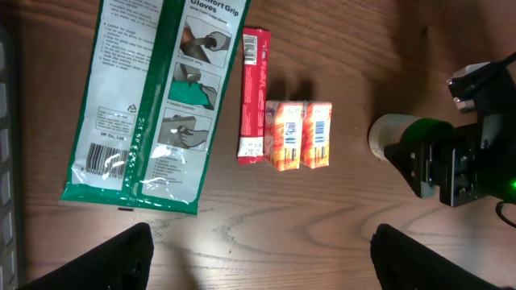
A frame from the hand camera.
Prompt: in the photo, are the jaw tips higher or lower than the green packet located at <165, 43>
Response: lower

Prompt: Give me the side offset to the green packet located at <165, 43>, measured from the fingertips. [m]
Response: left: 0.094 metres

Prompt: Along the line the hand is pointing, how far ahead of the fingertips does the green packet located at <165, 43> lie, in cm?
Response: ~20.8 centimetres

